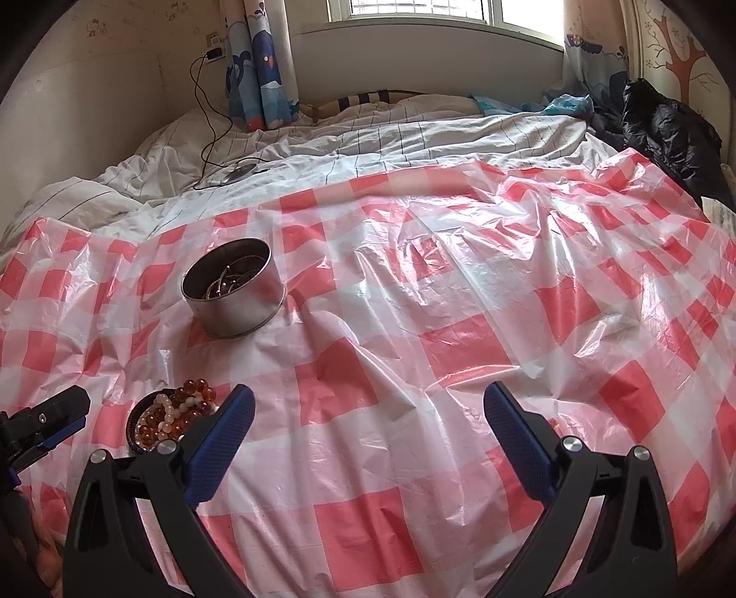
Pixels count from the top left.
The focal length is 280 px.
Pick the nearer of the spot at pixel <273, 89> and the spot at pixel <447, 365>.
The spot at pixel <447, 365> sits closer.
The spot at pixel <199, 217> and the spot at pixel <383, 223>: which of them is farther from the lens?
The more distant is the spot at pixel <199, 217>.
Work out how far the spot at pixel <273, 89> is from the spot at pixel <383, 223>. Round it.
Looks like 30 inches.
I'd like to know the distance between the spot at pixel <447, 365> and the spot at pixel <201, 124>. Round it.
About 39 inches, straight-line.
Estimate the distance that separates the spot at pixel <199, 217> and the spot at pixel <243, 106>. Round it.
Roughly 22 inches.
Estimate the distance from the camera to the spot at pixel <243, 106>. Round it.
Its depth is about 27 inches.
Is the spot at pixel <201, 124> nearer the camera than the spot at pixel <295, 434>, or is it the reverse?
The spot at pixel <295, 434> is closer.
